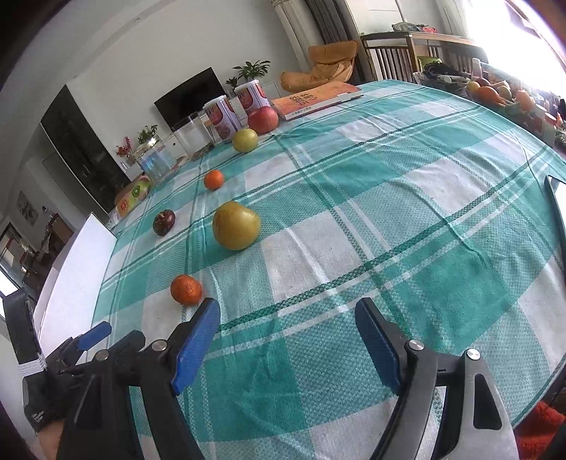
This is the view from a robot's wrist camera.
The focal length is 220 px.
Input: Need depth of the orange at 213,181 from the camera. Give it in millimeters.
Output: Somewhere near 326 millimeters.
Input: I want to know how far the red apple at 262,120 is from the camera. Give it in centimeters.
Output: About 40 centimeters from the camera.
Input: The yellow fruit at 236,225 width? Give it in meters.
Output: Looks like 0.05 meters.
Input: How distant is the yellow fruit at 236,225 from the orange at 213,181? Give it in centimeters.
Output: I get 17 centimeters.
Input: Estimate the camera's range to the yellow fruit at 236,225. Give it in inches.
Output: Somewhere near 8 inches.
